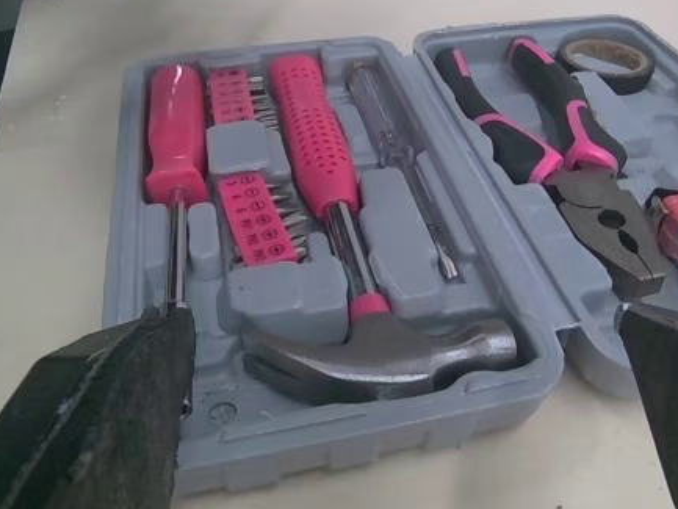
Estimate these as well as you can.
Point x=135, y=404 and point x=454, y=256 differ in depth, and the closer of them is point x=135, y=404.
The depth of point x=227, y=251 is 20.6 centimetres.
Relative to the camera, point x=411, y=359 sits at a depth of 16.3 centimetres.
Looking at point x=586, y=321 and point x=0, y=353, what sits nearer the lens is point x=586, y=321.
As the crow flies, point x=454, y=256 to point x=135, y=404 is 13.9 centimetres.
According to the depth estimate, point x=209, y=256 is 19.3 centimetres from the camera.
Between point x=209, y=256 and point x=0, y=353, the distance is 7.8 centimetres.
